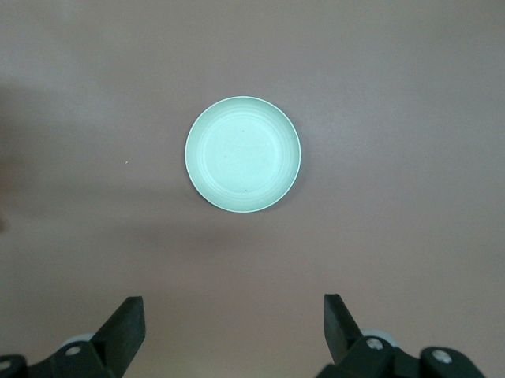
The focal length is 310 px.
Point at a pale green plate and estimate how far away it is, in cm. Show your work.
Location: (242, 143)
Opposite edges: (185, 154), (300, 154)
Apparent size = 300 − 185 = 115 px
Physical size ≈ 22.4 cm
Distance = focal length × physical size / apparent size = 310 × 22.4 / 115 = 60.4 cm
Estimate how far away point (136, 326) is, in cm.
14.1
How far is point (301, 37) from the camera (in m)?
0.589
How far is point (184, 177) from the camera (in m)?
0.625
